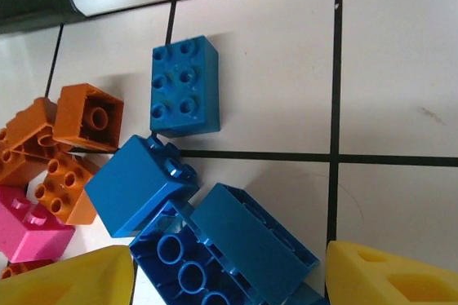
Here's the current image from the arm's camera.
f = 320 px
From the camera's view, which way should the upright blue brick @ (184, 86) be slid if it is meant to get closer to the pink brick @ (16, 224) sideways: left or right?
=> left
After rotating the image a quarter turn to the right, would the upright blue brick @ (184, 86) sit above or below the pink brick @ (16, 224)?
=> below
